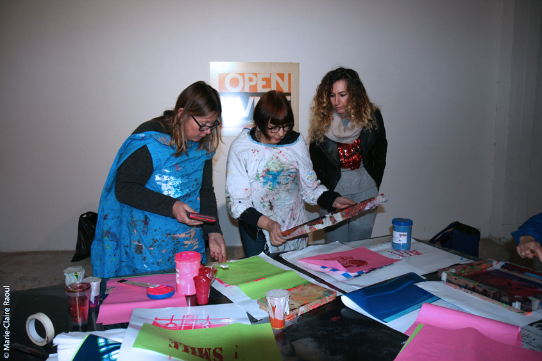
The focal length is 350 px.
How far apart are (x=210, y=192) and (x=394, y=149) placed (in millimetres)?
2683

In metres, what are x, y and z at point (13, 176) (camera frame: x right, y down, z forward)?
(-2.59, -0.05, 3.51)

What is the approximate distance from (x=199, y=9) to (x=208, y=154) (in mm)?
2279

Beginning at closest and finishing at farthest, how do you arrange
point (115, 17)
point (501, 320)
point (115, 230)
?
point (501, 320)
point (115, 230)
point (115, 17)

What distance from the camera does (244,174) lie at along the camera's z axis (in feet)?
5.82

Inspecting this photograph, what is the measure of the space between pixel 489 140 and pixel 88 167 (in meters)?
4.38

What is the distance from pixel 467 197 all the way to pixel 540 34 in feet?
6.10

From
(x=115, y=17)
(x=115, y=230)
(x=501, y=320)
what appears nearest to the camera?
(x=501, y=320)

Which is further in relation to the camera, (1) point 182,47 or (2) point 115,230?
(1) point 182,47

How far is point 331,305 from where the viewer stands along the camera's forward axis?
113cm

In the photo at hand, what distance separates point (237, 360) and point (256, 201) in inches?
39.9

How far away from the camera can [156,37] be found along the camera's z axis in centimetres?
341

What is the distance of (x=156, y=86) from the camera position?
348cm

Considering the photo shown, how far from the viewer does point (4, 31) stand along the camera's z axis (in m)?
3.32

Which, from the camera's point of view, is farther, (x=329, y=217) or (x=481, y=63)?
(x=481, y=63)

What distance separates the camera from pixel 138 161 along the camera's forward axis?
58.6 inches

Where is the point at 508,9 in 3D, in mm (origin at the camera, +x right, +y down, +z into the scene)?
(2522, -1808, 3699)

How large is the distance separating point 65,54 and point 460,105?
415 centimetres

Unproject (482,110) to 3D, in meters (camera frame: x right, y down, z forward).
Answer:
(2.38, -0.79, 3.93)

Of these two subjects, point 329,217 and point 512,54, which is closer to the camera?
point 329,217

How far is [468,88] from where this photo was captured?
387cm

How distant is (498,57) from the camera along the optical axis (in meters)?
3.87

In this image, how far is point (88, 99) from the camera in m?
3.46
